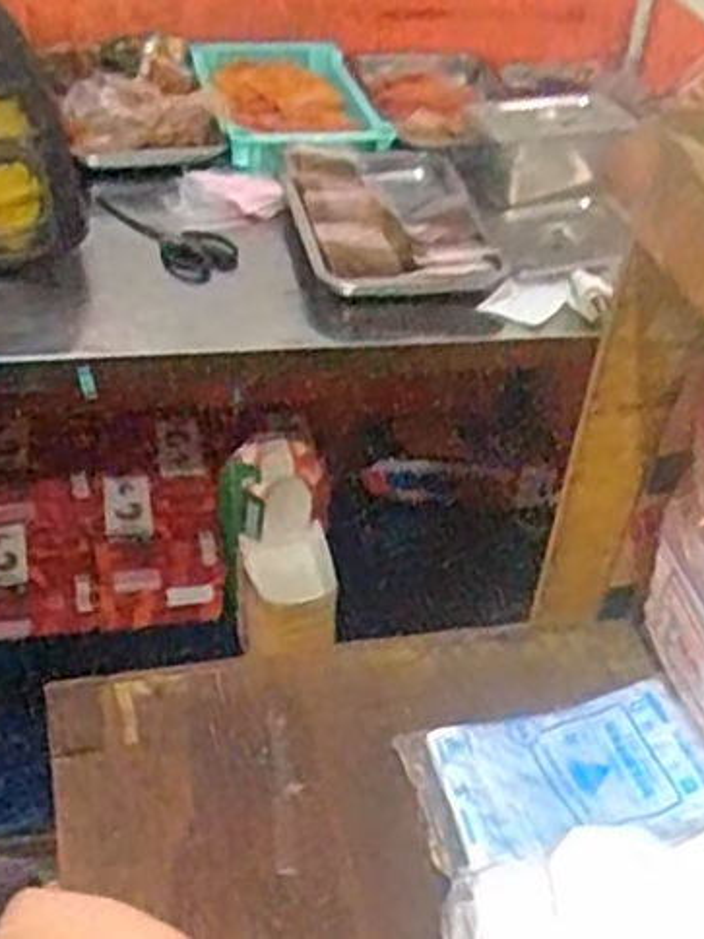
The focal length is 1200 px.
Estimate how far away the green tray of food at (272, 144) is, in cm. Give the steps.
Edges: (189, 48), (396, 139)
Physical span ≈ 27.3 cm
Span in the image = √((396 − 189)² + (139 − 48)²) = 226 px
Depth = focal length × physical span / span in the image = 1200 × 27.3 / 226 = 145.0 cm
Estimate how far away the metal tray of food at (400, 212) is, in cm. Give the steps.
Edges: (292, 224), (485, 226)
Physical span ≈ 20.9 cm
Span in the image = √((485 − 292)² + (226 − 224)²) = 193 px
Depth = focal length × physical span / span in the image = 1200 × 20.9 / 193 = 129.9 cm
